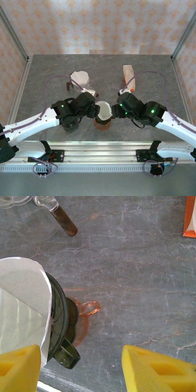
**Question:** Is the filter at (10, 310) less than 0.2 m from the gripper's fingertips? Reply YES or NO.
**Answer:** YES

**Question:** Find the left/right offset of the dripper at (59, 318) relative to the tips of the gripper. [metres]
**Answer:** left by 0.021 m

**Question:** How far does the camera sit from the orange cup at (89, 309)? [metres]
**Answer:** 0.310 m

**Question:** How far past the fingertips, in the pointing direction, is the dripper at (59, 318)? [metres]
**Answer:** 0.057 m

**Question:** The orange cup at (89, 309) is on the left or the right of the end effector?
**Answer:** right

